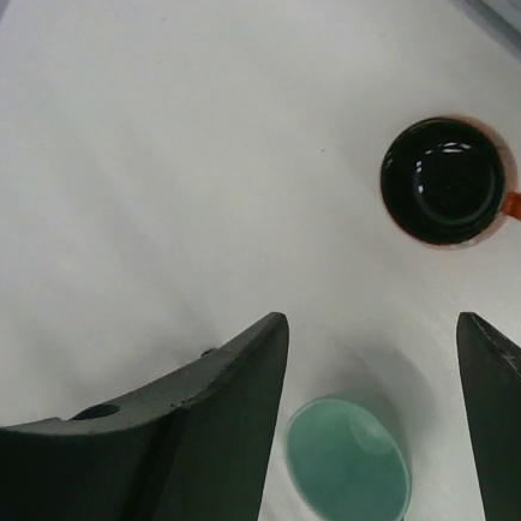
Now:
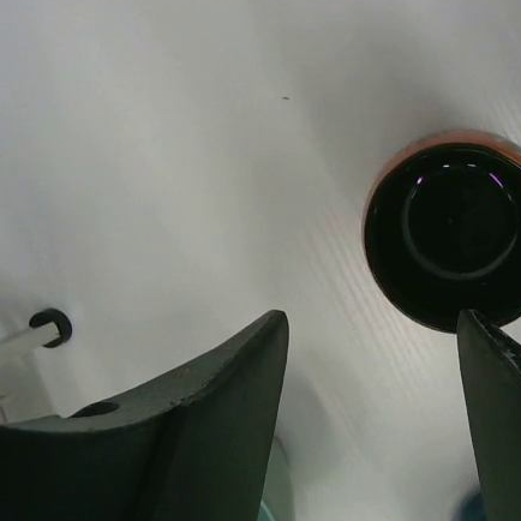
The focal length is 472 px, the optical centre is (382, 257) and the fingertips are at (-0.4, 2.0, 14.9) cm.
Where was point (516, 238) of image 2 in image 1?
[494, 181]
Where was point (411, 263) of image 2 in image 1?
[433, 223]
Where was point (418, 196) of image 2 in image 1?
[421, 179]
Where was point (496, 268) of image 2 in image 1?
[487, 206]
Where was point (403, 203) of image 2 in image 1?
[412, 187]
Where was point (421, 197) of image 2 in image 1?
[424, 179]
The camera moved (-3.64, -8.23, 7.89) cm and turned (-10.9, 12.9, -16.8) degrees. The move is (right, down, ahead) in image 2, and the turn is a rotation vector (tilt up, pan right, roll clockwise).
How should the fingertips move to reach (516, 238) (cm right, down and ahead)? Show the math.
Same point in image 1: (494, 181)
Lens distortion: small
With the camera's turn undone = (494, 181) rotated by (10.9, -12.9, 16.8) degrees = (420, 111)
Disparity in y = 111 − 238 = -127 px
Pixels from centre = 111 − 257 = -146 px
Depth = (focal length × move down − pixels from centre × move ahead) / disparity = (472 × (-8.23) − (-146) × 7.89) / (-127) = (-3884.56 − (-1151.94)) / (-127) = -2732.62 / (-127) = 21.5 cm
Right of the camera = (x − centre x) × depth / focal length = (516 − 382) × 21.5 / 472 = 6.1 cm
Down from the camera = (y − centre y) × depth / focal length = (238 − 257) × 21.5 / 472 = -0.9 cm
From the fingertips = (right, down, depth) − fingertips = (6.1, -0.9, 21.5) − (-0.4, 2.0, 14.9) = (6.5, -2.9, 6.6) cm
Between the fingers? no
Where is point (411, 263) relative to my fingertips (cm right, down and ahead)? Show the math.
Same point in image 1: (433, 223)
Lens distortion: small
With the camera's turn undone = (433, 223) rotated by (10.9, -12.9, 16.8) degrees = (349, 133)
Disparity in y = 133 − 263 = -130 px
Pixels from centre = 133 − 257 = -124 px
Depth = (focal length × move down − pixels from centre × move ahead) / disparity = (472 × (-8.23) − (-124) × 7.89) / (-130) = (-3884.56 − (-978.36)) / (-130) = -2906.2 / (-130) = 22.4 cm
Right of the camera = (x − centre x) × depth / focal length = (411 − 382) × 22.4 / 472 = 1.4 cm
Down from the camera = (y − centre y) × depth / focal length = (263 − 257) × 22.4 / 472 = 0.3 cm
From the fingertips = (right, down, depth) − fingertips = (1.4, 0.3, 22.4) − (-0.4, 2.0, 14.9) = (1.8, -1.7, 7.5) cm
Between the fingers? no
